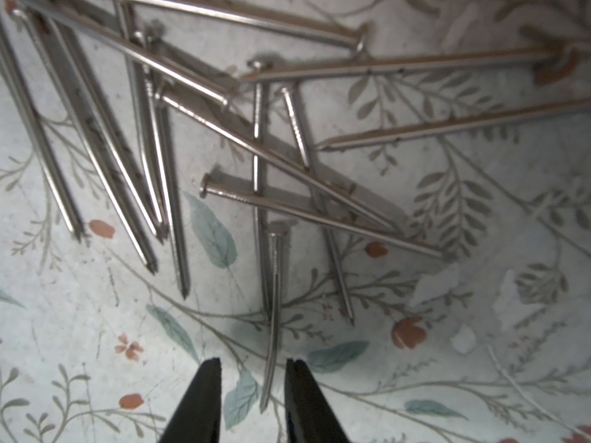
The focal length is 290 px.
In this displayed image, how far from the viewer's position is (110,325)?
0.326 feet

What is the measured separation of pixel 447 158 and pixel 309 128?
4.0cm

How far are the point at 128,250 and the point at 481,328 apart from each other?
122 millimetres

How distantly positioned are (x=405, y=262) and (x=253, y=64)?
0.072 m

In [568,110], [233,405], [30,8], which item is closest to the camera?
[30,8]

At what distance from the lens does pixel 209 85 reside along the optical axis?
74mm

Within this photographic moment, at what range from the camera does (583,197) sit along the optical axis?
95 millimetres

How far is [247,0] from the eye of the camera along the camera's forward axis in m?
0.069

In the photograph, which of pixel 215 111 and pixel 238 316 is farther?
pixel 238 316

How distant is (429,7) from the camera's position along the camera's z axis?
0.074 m

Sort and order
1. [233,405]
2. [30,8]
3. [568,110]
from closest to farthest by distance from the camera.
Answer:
[30,8] < [568,110] < [233,405]

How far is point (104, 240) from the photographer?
0.288 feet

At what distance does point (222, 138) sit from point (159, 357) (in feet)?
0.267

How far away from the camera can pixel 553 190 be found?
0.094 meters

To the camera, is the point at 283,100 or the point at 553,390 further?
the point at 553,390

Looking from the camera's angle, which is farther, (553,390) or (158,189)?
(553,390)

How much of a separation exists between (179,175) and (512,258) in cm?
10.6

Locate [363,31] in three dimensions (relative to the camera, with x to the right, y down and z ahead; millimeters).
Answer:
(17, -45, 74)

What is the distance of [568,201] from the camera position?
9.5 centimetres

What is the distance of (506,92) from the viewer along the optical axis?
0.083m

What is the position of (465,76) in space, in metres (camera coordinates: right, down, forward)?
(0.043, -0.035, 0.080)

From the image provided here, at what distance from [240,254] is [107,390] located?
3.18 inches

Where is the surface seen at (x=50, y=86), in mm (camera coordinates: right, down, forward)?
(-69, -35, 71)
